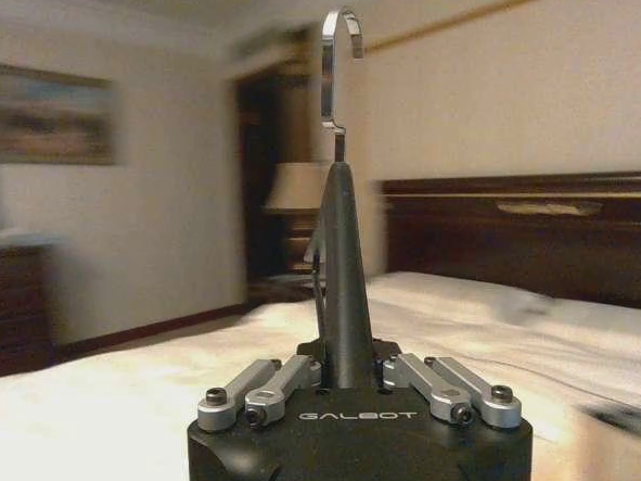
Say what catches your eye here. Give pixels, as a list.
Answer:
- hanger [342, 280]

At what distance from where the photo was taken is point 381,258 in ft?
9.03

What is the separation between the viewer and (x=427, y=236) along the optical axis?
7.889ft

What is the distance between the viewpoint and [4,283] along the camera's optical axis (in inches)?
96.21

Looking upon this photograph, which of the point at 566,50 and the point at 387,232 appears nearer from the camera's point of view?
the point at 566,50

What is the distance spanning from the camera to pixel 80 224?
10.335ft

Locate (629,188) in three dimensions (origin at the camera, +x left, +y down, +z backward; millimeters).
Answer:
(-1211, -204, -1664)

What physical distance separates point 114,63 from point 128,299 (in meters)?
1.81

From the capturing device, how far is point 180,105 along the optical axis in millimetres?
3593

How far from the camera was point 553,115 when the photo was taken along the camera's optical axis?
190.3 centimetres

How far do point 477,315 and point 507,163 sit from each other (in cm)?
78.6

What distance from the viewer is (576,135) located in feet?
6.04

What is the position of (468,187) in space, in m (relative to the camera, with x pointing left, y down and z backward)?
(-0.752, -0.271, -2.183)

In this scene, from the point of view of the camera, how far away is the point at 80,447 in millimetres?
955

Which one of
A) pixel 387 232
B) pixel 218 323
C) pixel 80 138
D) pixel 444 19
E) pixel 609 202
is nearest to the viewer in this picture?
pixel 609 202

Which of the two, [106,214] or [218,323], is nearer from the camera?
[106,214]

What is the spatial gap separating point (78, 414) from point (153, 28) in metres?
3.20

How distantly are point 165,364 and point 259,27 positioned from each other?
294.8cm
